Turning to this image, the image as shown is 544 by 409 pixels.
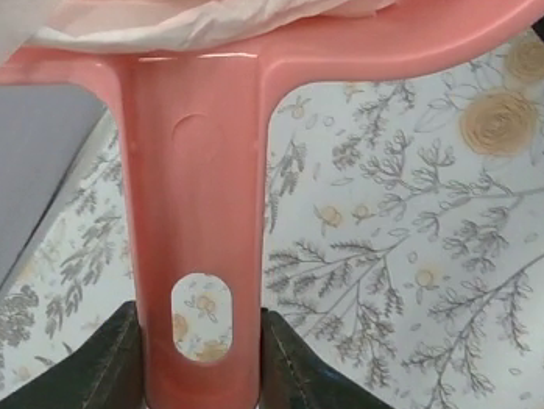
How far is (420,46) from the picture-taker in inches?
4.19

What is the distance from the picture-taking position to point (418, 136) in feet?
1.234

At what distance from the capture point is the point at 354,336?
1.178ft

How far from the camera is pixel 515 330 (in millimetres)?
330

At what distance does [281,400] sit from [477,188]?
29.3 cm

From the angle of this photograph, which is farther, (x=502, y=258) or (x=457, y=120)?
(x=457, y=120)

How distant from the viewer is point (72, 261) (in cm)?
44.8

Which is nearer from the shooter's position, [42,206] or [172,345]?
[172,345]

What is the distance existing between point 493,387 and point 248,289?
0.818 ft

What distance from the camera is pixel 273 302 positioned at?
1.255 ft

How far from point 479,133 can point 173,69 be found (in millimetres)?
290

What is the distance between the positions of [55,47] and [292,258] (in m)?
0.297

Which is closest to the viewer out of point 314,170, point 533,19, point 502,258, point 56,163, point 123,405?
point 123,405

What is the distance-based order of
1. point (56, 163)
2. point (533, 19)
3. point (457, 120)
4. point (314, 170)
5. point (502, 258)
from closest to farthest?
point (533, 19) → point (502, 258) → point (457, 120) → point (314, 170) → point (56, 163)

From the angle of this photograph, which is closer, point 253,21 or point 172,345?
point 253,21

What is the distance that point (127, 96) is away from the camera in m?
0.105

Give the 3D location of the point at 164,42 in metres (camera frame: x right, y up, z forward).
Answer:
(-0.018, 0.027, 0.102)

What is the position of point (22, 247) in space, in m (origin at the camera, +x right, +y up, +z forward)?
(-0.200, -0.034, 0.474)

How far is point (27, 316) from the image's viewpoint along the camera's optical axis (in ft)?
1.482

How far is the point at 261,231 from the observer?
11.9 cm

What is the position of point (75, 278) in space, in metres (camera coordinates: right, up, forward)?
(-0.147, -0.055, 0.444)

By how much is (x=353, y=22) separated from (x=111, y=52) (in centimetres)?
4.4
